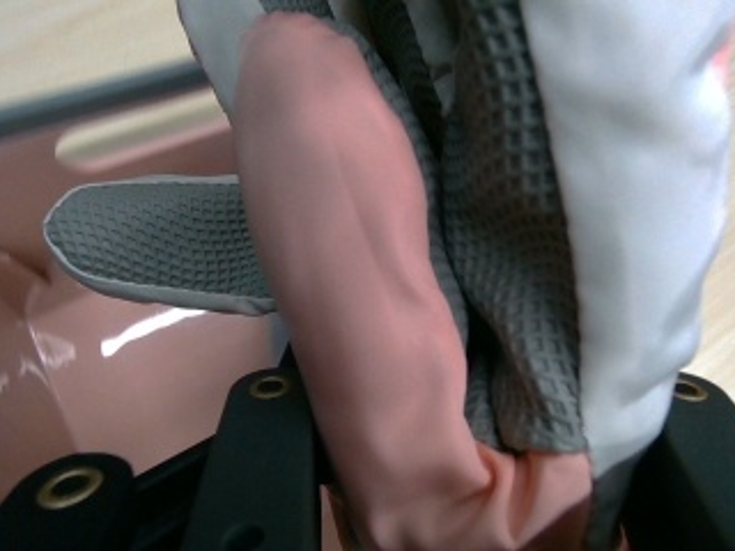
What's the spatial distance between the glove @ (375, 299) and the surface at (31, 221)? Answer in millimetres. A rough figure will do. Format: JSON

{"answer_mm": 193}

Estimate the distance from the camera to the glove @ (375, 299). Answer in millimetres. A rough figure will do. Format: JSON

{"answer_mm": 60}

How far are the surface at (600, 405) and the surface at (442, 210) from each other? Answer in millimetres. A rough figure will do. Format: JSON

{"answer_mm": 32}

